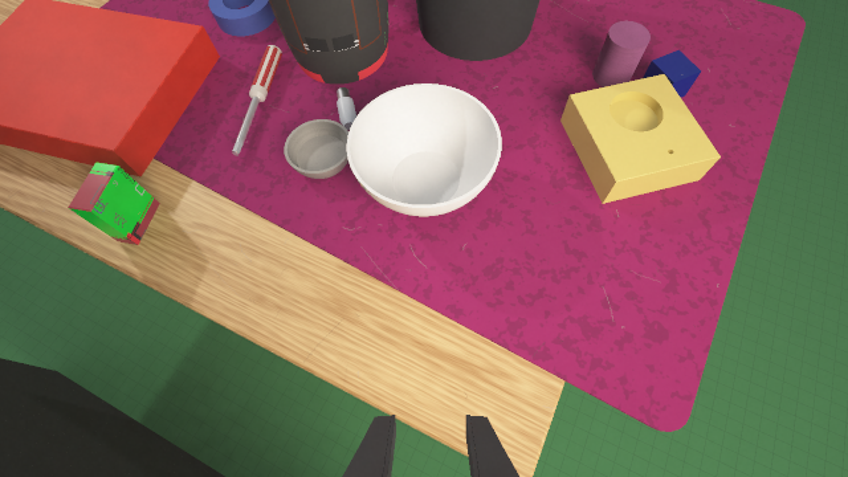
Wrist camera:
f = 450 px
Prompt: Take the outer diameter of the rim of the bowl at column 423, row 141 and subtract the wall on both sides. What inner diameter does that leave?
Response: 0.100 m

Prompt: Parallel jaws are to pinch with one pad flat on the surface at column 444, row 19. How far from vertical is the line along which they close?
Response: 86°

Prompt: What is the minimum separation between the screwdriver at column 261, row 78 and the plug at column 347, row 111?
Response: 0.061 m

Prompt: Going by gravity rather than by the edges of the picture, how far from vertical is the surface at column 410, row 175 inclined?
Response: 90°

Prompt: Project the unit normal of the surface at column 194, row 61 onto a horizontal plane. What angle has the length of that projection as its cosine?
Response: 0°

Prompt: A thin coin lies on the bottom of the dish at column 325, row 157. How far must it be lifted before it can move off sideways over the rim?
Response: 0.013 m

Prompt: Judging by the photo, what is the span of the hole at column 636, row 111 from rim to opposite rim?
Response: 0.040 m

